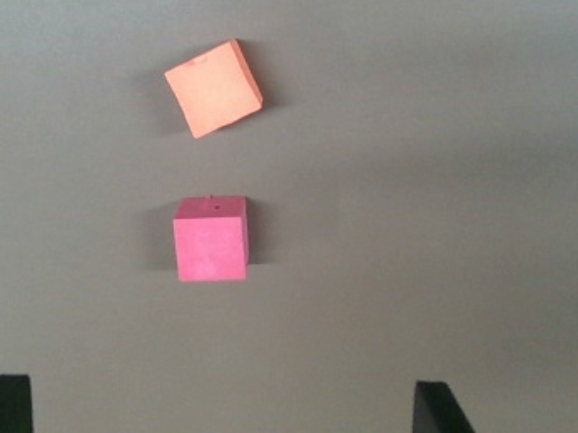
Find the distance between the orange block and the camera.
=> About 21.4 in.
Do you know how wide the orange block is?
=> It's about 2.6 in across.
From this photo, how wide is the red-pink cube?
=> 2.6 in
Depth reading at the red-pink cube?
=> That's 22.3 in.
